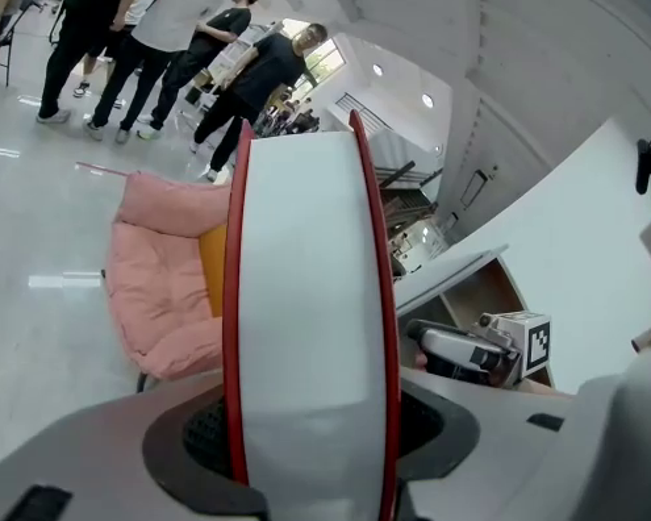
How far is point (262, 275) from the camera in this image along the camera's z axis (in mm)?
84

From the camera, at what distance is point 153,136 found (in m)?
1.325

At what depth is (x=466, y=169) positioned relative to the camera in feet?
9.511

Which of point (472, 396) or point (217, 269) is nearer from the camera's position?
point (472, 396)

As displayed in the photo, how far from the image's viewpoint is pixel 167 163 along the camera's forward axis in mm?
1396

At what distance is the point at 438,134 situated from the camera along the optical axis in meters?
6.093

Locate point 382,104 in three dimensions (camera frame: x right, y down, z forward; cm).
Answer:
(231.8, -619.6, 674.3)

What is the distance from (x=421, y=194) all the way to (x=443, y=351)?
7.370m

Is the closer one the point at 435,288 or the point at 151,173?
the point at 435,288

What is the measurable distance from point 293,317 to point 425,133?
8.417 meters

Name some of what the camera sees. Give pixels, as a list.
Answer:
- book (304, 326)

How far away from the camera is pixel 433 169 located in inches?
240.29

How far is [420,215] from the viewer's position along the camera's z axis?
5201 mm

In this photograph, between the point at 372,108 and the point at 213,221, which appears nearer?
the point at 213,221

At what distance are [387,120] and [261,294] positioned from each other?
8.777m

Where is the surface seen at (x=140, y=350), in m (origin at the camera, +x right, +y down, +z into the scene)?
(-0.439, 0.212, 0.333)

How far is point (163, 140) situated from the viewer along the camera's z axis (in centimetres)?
149.2

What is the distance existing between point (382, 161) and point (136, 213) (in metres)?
5.035
